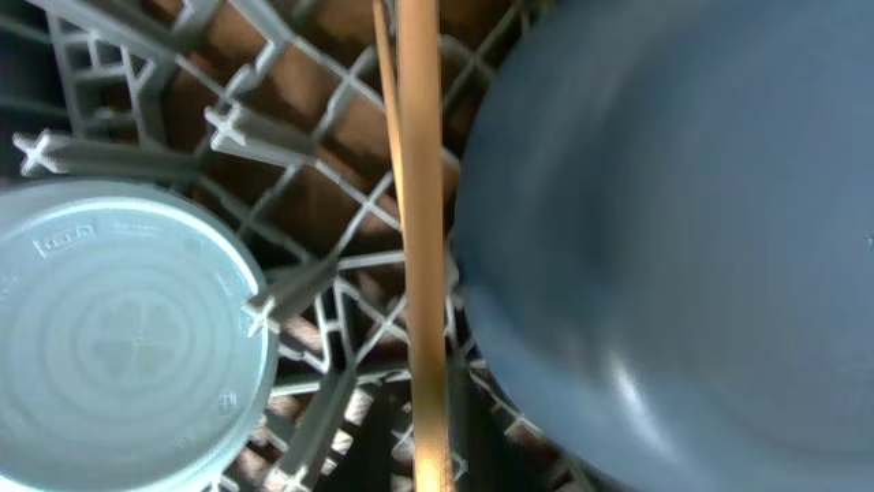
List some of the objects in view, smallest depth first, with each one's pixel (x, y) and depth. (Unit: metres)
1. dark blue bowl: [665, 209]; 0.116 m
2. gray plastic dish rack: [94, 73]; 0.192 m

